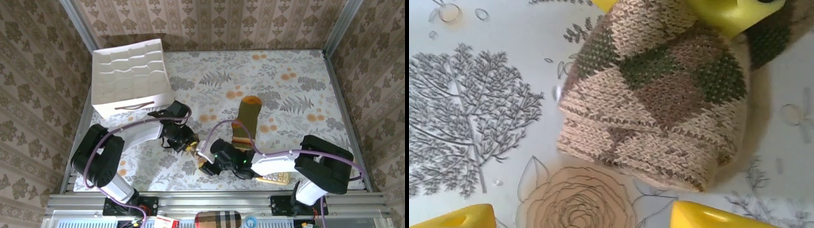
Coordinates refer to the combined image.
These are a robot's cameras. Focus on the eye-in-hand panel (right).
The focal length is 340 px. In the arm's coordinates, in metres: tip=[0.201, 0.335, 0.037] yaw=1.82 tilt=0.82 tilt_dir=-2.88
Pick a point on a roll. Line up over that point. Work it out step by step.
Roll: at (663, 84)
Going straight down, the gripper lands at: (583, 222)
Error right in the image ≈ 0.022 m
Error up in the image ≈ 0.036 m
Image right, in the arm's axes = (cos(yaw), sin(yaw)) = (cos(1.82), sin(1.82)) = (-0.247, 0.969)
Image up, in the arm's axes = (-sin(yaw), cos(yaw)) = (-0.969, -0.247)
Move = error right × image right + error up × image up = 0.022 × (-0.247, 0.969) + 0.036 × (-0.969, -0.247) = (-0.040, 0.012) m
New position = tip + move = (0.201, 0.335) + (-0.040, 0.012) = (0.161, 0.347) m
Distance to move = √((-0.040)² + 0.012²) = 0.042 m
Lined up already (within 0.02 m)? 0.042 ≥ 0.02, so no
